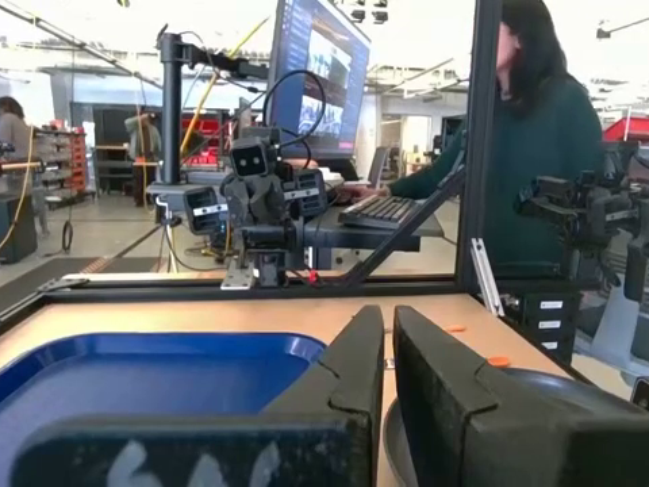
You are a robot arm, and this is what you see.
* **3D distance between the spot at pixel [445, 54] and the spot at pixel [81, 237]:** 3.84 metres
* **sensor-to-spot at pixel [387, 387] distance:** 0.09 metres
* **depth reading for the monitor:** 1.08 metres
